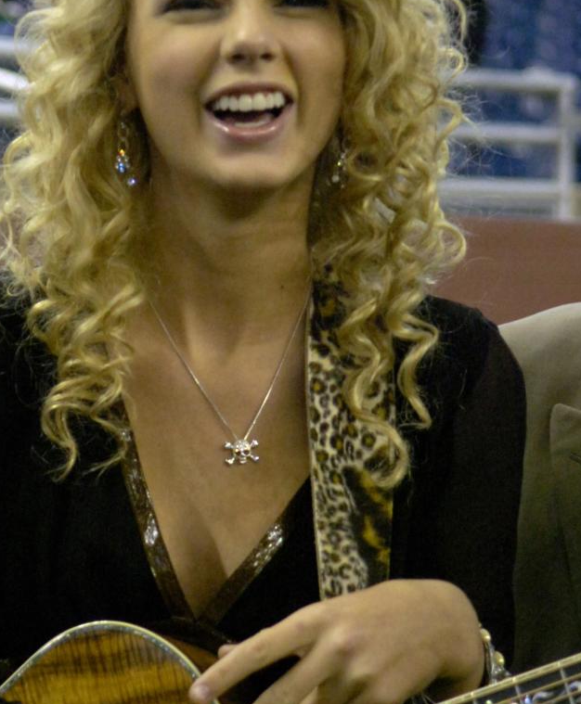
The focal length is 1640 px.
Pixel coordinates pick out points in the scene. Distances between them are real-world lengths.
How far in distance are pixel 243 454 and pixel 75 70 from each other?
448mm

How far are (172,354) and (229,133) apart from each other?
263 mm

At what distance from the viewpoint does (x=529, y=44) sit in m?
8.97

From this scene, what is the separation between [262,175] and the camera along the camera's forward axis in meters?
1.61

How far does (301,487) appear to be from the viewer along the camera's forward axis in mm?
1664

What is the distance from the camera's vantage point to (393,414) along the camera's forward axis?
5.57 feet

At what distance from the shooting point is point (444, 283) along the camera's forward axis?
2.60m

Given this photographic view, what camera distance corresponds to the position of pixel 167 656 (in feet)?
4.79

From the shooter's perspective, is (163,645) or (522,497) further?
(522,497)

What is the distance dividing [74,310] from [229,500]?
252mm

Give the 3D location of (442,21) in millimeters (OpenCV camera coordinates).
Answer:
(172, -374, 1847)

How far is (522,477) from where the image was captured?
183 cm

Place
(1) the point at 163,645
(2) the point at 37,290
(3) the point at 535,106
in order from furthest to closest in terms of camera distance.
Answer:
(3) the point at 535,106 → (2) the point at 37,290 → (1) the point at 163,645

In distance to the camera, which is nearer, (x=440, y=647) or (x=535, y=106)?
(x=440, y=647)

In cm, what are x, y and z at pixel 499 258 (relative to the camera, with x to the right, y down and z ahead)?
(35, -16, 277)

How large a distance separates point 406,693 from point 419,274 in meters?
0.48

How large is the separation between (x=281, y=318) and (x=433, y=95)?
304mm

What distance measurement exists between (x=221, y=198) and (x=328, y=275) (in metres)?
0.16

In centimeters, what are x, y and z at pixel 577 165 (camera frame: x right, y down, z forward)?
(124, -81, 709)

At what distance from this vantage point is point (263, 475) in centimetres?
169

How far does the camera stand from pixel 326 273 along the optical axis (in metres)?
1.77

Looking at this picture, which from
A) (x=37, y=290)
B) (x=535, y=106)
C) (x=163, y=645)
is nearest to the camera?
(x=163, y=645)

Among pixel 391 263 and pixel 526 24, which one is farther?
pixel 526 24
